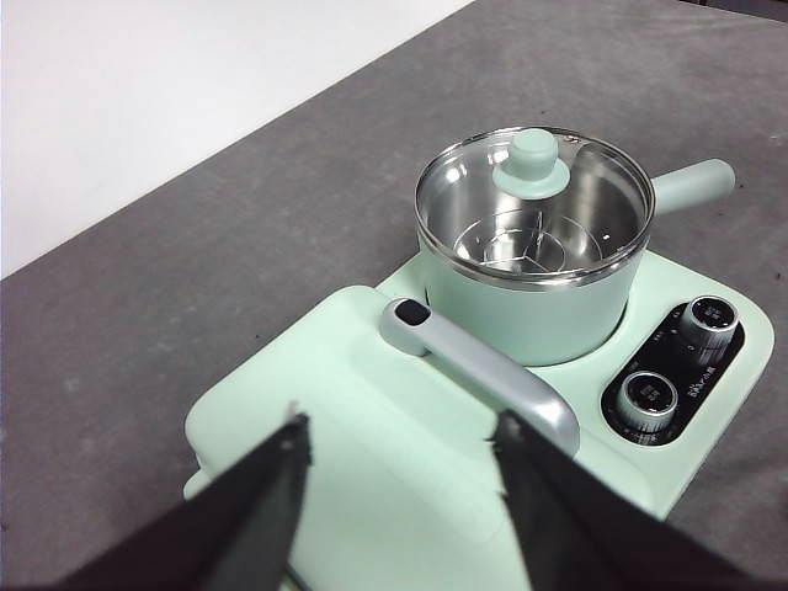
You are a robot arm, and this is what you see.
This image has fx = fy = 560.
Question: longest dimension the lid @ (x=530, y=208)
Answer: 6.2 inches

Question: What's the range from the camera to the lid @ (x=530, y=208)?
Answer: 16.7 inches

